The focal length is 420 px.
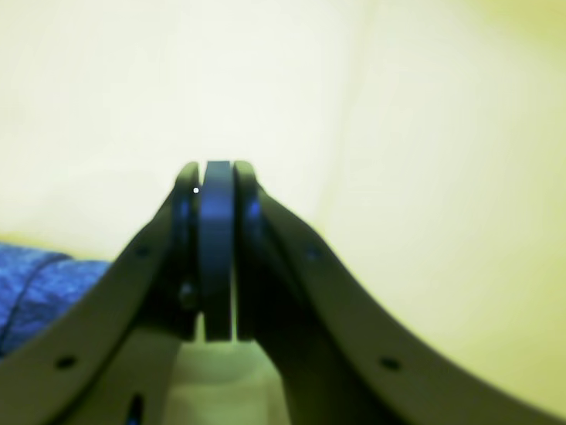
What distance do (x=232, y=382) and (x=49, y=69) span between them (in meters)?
0.121

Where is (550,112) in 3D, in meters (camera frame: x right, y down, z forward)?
(0.091, -0.034, 0.151)

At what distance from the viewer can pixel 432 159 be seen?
148 mm

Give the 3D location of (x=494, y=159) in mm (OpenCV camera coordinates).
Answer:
(72, -18, 151)

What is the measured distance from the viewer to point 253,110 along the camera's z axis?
14.0 centimetres

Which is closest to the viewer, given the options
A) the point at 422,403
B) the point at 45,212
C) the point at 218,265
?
the point at 422,403

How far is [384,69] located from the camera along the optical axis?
0.474 feet

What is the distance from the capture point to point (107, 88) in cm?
13.5

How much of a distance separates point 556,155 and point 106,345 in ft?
0.512

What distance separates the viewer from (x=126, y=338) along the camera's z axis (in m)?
0.065

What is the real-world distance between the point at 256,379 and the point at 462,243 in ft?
0.281

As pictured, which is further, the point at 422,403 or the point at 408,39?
the point at 408,39

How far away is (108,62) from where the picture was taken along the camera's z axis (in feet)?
0.442

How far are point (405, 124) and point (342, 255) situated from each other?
0.162ft

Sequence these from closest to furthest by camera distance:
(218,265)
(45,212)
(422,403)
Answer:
(422,403)
(218,265)
(45,212)

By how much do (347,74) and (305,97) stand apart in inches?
0.64

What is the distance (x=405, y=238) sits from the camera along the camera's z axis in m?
0.149

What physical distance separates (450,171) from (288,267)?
0.089 m

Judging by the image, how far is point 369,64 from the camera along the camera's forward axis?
144 mm

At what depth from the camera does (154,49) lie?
0.446 feet

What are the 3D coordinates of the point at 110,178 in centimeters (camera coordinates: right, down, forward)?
(-5.7, -1.1, 13.6)

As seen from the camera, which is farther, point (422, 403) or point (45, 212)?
point (45, 212)

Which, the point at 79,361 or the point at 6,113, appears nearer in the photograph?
the point at 79,361
